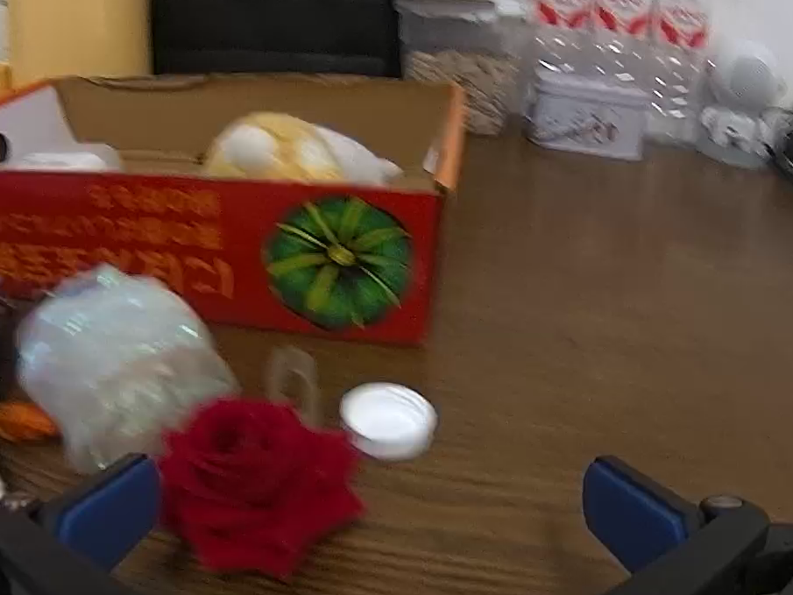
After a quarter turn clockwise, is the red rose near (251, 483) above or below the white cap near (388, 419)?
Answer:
Above.
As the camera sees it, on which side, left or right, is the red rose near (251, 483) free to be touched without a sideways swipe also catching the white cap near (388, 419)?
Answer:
Left.
